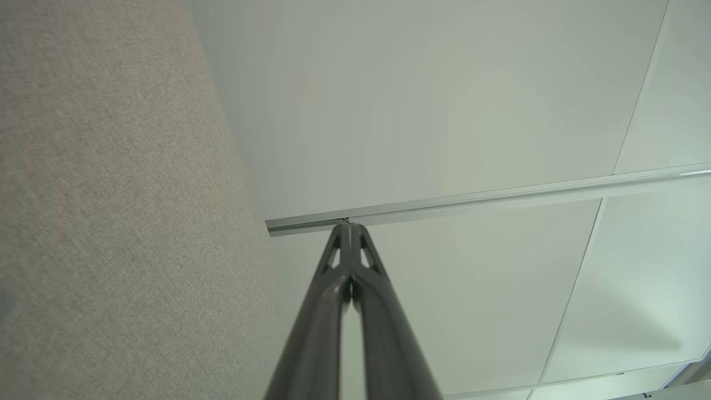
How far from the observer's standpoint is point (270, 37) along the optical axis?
22.56 inches

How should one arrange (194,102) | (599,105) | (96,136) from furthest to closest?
(599,105), (194,102), (96,136)

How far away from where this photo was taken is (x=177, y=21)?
0.283m

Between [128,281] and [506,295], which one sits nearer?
[128,281]

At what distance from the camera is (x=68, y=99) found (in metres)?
0.148

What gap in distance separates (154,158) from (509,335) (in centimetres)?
126.8

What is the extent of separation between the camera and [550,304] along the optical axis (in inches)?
39.47

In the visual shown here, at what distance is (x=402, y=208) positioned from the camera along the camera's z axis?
812 mm

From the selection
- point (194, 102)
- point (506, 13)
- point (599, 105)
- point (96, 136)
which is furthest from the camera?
point (599, 105)

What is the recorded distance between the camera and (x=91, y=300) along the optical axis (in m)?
0.146

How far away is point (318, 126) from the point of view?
674 millimetres

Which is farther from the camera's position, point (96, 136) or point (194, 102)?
point (194, 102)

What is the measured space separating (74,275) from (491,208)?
2.944ft

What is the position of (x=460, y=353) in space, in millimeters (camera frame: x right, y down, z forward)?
(465, 635, 1189)

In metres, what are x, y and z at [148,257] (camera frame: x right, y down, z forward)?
(-0.151, 0.034, 0.191)

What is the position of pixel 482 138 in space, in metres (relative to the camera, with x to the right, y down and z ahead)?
(0.337, -0.193, 0.720)

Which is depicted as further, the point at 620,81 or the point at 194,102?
the point at 620,81

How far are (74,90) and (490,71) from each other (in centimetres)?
73.4

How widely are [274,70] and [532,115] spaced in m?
0.655

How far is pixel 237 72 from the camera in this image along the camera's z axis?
600 millimetres

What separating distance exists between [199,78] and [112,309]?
0.271 meters

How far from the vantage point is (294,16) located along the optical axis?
0.558 meters

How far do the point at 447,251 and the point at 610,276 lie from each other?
71.8cm
